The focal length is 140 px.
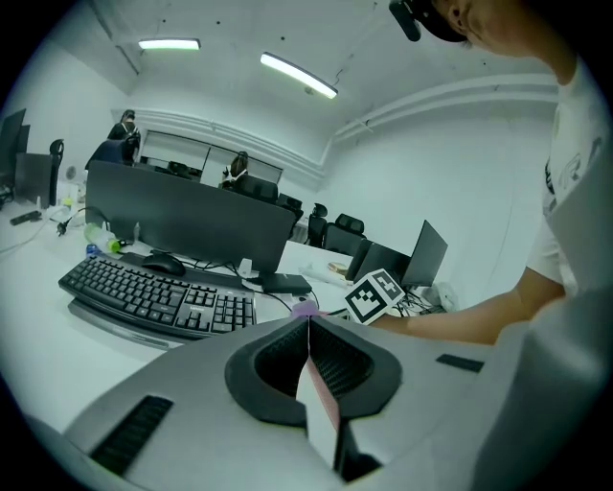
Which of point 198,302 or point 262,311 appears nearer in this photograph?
point 198,302

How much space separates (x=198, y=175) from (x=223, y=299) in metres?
3.675

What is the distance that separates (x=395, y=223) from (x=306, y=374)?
1870 mm

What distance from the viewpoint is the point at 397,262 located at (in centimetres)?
77.6

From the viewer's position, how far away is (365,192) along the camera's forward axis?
2201 mm

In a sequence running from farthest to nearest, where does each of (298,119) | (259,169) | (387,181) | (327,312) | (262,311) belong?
(259,169), (298,119), (387,181), (327,312), (262,311)

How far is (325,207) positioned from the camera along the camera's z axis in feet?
6.459

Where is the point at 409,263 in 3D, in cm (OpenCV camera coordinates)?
(52.0, 9.3, 65.5)

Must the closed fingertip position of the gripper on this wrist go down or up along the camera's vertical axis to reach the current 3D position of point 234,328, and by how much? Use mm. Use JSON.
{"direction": "down", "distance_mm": 97}

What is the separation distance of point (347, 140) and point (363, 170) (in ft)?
3.995

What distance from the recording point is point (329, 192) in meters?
3.180

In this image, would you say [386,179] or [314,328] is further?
[386,179]

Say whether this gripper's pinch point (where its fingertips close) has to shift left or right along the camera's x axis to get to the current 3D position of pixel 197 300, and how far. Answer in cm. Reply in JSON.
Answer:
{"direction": "left", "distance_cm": 22.7}

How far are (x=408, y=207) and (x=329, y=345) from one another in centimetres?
193.1

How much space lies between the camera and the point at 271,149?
2583mm

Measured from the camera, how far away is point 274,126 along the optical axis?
2484 mm

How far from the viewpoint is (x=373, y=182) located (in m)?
2.092

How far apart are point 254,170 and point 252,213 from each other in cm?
332.0

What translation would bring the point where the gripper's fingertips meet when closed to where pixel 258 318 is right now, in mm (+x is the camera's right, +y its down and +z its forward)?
(-130, 126, 210)

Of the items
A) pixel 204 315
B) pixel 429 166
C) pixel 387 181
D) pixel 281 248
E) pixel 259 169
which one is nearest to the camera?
pixel 204 315

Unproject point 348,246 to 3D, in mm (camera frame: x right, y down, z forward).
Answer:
(481, 20, 1713)

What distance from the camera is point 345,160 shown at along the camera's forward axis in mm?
2880

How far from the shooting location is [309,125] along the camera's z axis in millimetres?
2671

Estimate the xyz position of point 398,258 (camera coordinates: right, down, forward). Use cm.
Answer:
(53.0, 7.7, 76.6)

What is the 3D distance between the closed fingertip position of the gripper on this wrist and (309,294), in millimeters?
425

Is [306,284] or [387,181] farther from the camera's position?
[387,181]

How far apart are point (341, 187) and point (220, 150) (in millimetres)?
2826
